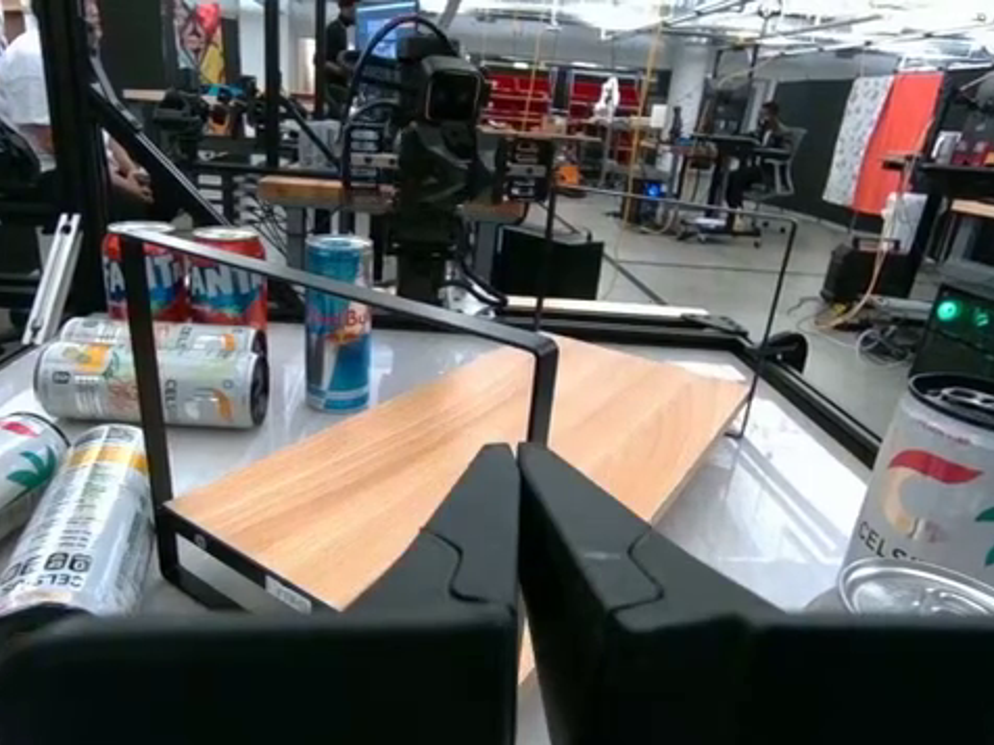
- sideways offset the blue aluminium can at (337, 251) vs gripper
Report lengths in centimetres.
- left by 9.5 cm
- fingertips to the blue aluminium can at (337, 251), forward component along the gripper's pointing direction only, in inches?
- 16.5 in
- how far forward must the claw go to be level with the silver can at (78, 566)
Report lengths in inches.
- 5.2 in
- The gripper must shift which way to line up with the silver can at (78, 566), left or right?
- left
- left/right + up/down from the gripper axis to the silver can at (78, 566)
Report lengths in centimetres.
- left by 16.2 cm, down by 11.4 cm
